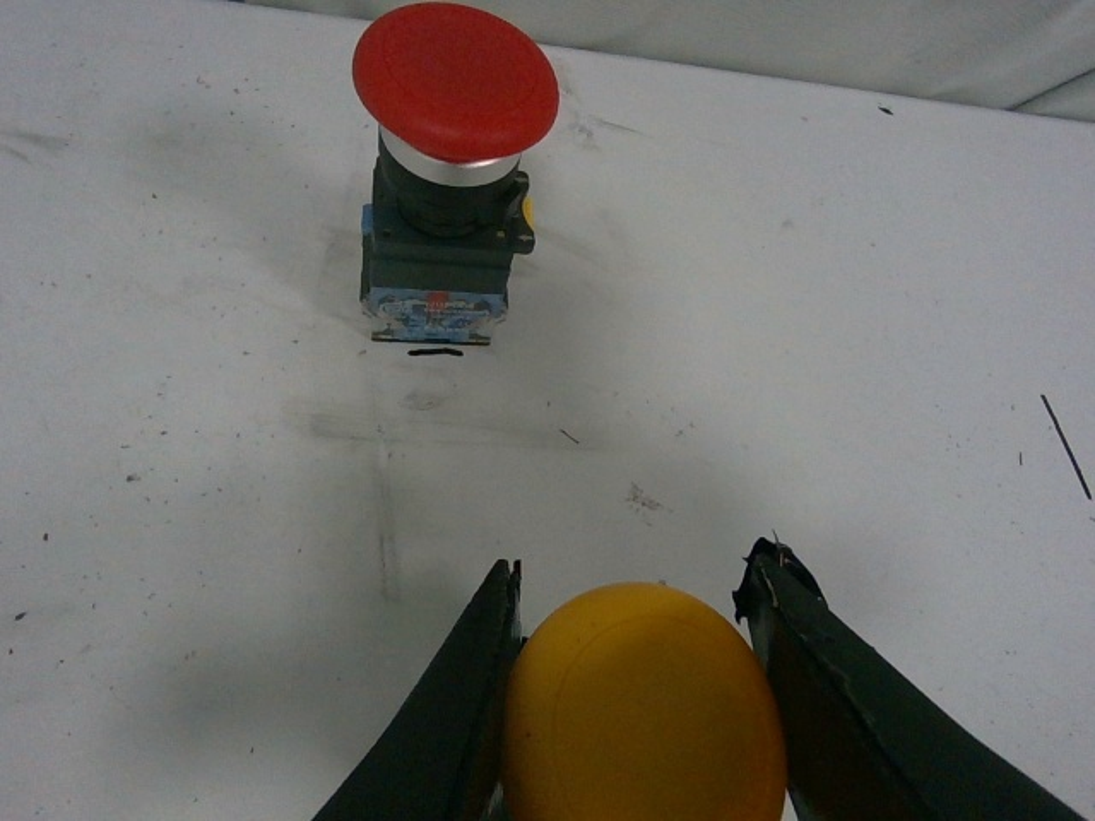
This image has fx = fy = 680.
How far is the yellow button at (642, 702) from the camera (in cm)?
8.1
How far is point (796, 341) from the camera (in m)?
0.216
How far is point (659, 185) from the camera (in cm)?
23.1
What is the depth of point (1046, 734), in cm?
17.9
